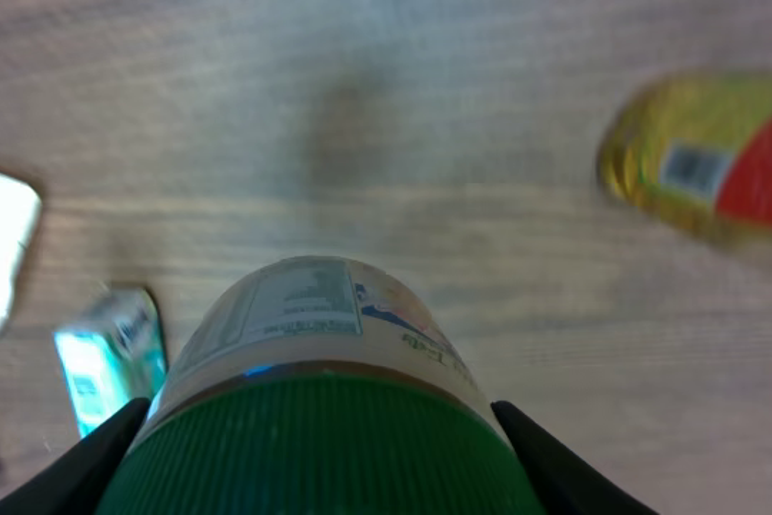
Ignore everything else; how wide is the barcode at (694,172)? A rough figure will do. 15 mm
